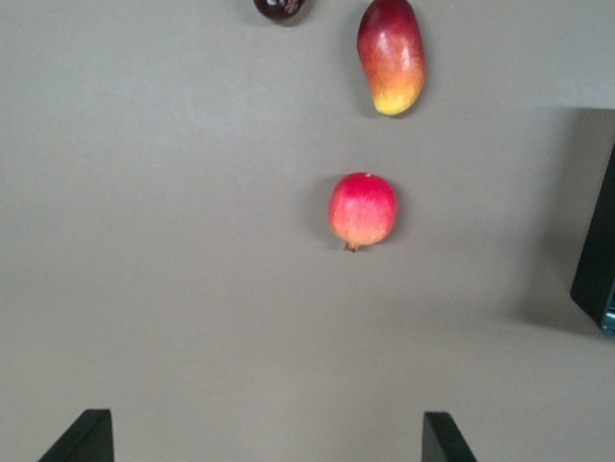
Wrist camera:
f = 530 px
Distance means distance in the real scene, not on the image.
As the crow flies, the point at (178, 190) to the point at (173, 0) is 22.0 centimeters.
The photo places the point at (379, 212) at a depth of 55.5 centimeters.
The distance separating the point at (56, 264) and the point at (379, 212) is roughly 41.8 centimeters.
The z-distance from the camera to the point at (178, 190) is 63.9 centimeters.
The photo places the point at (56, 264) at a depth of 66.7 centimeters.
